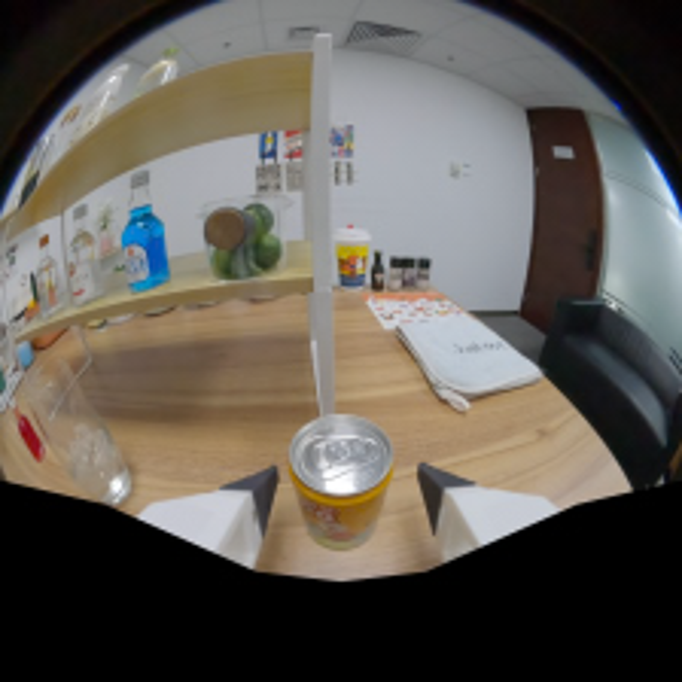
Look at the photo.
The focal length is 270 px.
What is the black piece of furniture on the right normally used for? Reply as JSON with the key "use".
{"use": "sitting on"}

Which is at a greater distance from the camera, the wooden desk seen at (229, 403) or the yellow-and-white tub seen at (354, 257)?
the yellow-and-white tub

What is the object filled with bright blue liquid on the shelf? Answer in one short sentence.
It is a glass bottle.

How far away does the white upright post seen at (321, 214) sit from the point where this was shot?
14.4 centimeters

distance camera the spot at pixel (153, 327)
47.9 centimeters

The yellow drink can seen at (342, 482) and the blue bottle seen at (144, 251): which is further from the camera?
the blue bottle

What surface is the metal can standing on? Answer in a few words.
A wooden tabletop.

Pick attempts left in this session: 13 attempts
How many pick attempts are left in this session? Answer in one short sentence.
There are 13 attempts left.

